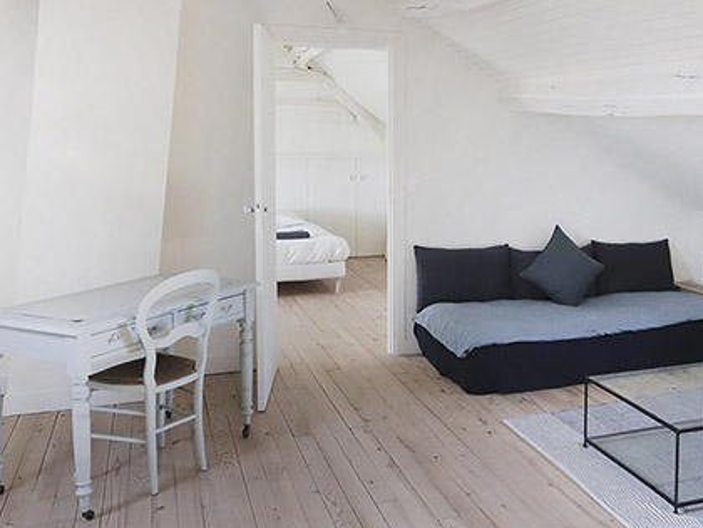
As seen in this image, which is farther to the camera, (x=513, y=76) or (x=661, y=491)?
(x=513, y=76)

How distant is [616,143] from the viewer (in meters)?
5.38

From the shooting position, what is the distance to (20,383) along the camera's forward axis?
480 centimetres

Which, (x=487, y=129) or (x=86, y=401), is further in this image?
(x=487, y=129)

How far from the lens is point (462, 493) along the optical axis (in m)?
3.53

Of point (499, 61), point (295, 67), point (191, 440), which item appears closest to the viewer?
point (191, 440)

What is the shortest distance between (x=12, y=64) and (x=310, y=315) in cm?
303

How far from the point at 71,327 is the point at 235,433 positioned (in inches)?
45.5

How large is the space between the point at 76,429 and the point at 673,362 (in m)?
3.40

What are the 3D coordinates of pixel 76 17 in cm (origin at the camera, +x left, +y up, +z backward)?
(146, 134, -454)

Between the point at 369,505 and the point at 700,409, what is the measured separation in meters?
1.48

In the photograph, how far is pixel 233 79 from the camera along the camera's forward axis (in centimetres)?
517

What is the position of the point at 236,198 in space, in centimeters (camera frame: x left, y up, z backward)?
(70, 43, -530)

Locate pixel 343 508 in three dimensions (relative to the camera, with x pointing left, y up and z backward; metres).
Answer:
(0.01, -0.98, -3.46)

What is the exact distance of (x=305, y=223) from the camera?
851 cm

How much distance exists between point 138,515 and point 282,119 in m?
6.22

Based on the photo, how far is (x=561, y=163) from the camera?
576cm

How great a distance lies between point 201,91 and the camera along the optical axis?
16.9ft

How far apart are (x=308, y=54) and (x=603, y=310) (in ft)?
14.2

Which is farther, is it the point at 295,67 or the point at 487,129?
the point at 295,67

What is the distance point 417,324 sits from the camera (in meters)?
5.46

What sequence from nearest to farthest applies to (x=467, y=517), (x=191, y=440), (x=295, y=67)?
(x=467, y=517) < (x=191, y=440) < (x=295, y=67)

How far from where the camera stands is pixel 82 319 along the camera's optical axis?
362cm
